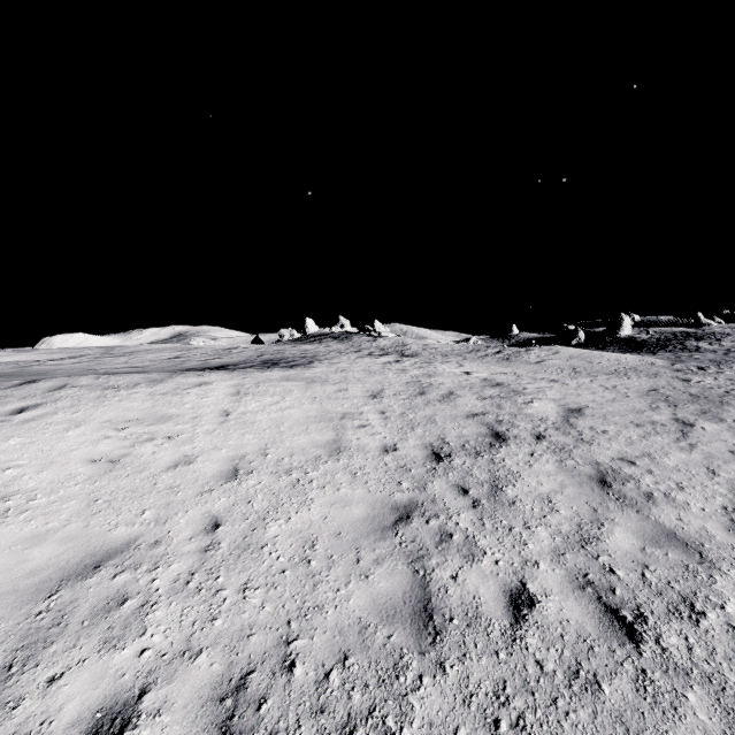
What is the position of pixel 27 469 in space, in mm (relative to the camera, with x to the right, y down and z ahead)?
(-5667, 1719, 6131)

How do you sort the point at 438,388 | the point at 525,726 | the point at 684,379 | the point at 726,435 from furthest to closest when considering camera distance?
the point at 684,379 → the point at 438,388 → the point at 726,435 → the point at 525,726

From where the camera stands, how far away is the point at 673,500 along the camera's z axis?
21.0 feet

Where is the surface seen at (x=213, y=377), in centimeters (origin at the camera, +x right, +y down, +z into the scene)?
(-482, 35, 1152)

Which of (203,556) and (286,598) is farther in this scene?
(203,556)

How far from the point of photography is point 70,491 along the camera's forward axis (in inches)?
228

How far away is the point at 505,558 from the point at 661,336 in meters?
62.6

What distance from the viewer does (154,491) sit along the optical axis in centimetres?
595

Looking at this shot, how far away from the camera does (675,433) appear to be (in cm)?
967

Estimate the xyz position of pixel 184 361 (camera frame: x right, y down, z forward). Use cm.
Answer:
(-1088, -29, 2191)

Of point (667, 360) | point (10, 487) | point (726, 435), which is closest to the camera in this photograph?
point (10, 487)

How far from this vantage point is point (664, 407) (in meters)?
12.4

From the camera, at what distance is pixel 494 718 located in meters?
3.11

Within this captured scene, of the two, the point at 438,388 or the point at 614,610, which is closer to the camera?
the point at 614,610

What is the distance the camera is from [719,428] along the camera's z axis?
10079mm

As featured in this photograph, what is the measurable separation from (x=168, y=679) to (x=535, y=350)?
31029mm

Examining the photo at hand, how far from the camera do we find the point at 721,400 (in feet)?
43.1

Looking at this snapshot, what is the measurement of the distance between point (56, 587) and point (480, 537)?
5290 mm

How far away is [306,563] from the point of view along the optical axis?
15.7ft

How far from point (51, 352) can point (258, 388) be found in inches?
899

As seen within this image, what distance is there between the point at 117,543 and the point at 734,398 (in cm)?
1885

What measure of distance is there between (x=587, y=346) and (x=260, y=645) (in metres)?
61.7

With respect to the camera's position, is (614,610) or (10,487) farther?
(10,487)
